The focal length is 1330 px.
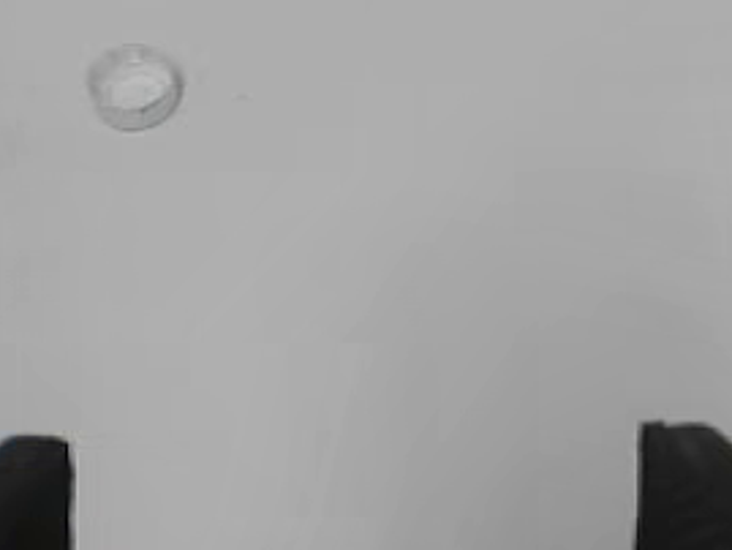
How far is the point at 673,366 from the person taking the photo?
397mm

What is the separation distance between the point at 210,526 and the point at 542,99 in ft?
0.608

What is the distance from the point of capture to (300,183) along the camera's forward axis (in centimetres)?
43.9

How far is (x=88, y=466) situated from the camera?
0.386 m

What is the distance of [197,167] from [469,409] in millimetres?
126

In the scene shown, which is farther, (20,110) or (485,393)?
(20,110)

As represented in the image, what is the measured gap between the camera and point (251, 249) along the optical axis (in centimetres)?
42.5

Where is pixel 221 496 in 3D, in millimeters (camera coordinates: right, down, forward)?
(-41, 63, 379)

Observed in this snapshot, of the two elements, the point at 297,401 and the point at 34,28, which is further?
the point at 34,28

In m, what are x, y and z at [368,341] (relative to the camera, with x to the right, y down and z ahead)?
(0.001, 0.020, 0.405)

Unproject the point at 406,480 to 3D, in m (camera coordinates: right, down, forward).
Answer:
(0.012, 0.058, 0.380)

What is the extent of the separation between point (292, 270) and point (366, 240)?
0.084ft

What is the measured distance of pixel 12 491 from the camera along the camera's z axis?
0.103m

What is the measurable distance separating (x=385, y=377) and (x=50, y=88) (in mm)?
164

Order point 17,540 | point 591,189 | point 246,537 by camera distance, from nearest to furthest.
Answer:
1. point 17,540
2. point 246,537
3. point 591,189

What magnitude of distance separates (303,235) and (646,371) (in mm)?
115

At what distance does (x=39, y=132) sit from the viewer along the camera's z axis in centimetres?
45.3

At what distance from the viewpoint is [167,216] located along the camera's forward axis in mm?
433

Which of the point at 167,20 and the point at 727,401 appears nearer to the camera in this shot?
the point at 727,401

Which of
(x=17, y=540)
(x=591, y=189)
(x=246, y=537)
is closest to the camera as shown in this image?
(x=17, y=540)

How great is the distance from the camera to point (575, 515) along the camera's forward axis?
373 mm

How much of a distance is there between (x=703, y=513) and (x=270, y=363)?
30.6 centimetres

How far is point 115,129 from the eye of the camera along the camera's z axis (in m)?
0.453
